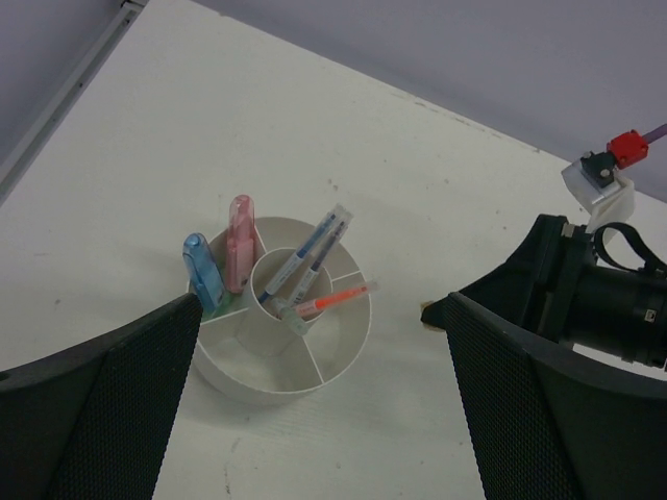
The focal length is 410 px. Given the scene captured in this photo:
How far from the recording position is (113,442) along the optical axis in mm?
94

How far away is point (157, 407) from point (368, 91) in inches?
23.48

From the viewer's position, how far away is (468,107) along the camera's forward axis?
70.2 centimetres

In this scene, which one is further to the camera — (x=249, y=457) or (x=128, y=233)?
(x=128, y=233)

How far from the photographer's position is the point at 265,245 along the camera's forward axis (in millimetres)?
356

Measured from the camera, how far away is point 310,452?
36.2cm

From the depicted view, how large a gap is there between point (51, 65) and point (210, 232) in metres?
0.28

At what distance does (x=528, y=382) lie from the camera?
8.7 cm

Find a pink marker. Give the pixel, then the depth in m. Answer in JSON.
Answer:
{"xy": [242, 224], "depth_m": 0.319}

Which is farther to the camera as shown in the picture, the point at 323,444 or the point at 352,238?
the point at 352,238

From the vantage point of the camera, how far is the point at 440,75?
0.66 m

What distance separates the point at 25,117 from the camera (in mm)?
429

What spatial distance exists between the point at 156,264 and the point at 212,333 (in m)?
0.12

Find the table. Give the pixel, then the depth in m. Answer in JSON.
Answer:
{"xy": [438, 177], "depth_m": 0.588}

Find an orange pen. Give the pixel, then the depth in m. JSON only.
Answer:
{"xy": [331, 302], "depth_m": 0.293}

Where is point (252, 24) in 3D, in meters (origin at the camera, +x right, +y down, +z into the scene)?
(-0.134, -0.352, 0.620)

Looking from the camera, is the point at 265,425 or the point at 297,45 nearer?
the point at 265,425

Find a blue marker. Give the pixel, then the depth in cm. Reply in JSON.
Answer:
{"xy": [198, 266], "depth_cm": 29.0}

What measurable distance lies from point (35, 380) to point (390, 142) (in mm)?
561

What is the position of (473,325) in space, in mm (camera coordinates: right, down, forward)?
(39, 21, 117)

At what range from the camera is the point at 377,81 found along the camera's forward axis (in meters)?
0.64
